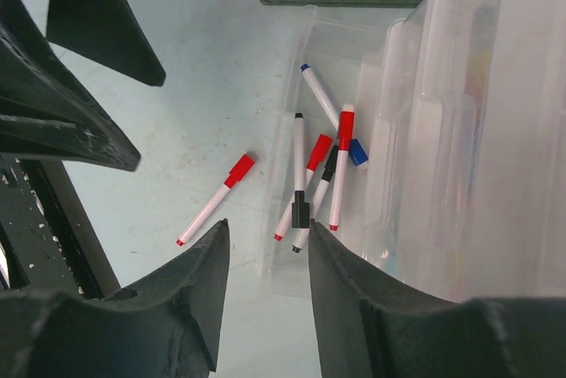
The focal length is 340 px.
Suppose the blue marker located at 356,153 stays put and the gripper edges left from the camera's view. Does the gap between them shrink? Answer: no
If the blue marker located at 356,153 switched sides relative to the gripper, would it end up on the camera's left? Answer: yes
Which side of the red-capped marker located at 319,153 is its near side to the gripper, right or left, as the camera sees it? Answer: left
